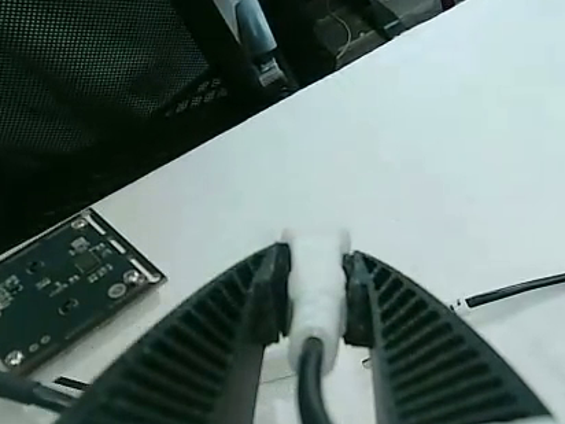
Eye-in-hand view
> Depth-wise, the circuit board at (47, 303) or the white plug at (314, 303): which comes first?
the white plug
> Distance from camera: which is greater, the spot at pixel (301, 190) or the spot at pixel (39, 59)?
the spot at pixel (39, 59)
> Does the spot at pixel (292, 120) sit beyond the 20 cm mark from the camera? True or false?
true
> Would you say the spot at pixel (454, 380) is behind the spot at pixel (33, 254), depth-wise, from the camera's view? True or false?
false
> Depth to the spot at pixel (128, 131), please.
about 59.7 cm
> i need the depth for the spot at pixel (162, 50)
about 54.6 cm
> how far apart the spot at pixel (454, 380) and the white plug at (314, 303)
about 3.5 cm
